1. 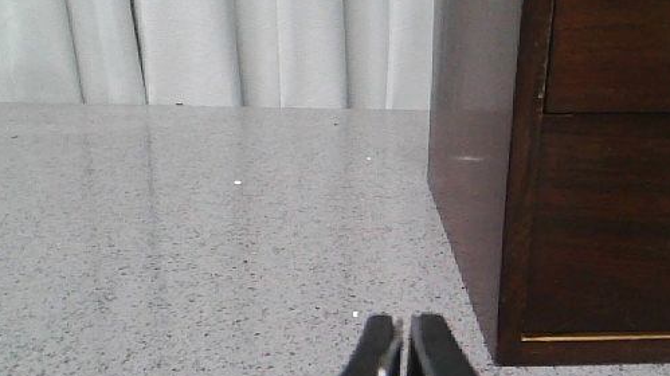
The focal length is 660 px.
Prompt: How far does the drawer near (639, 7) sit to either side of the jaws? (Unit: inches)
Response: Around 3.6 inches to the right.

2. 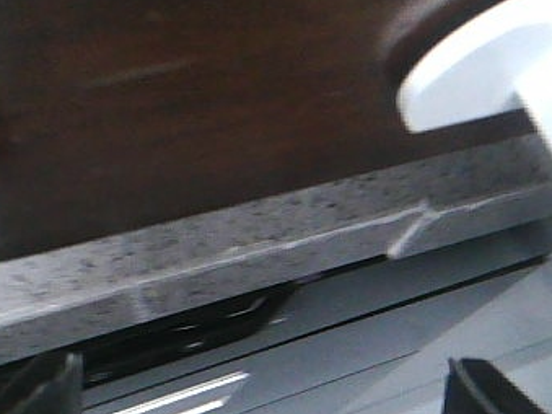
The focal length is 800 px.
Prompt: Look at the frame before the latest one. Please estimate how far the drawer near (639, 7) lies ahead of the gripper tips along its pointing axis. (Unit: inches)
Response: I'd say 6.4 inches.

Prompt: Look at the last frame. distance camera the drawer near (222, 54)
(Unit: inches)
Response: Roughly 3.4 inches.

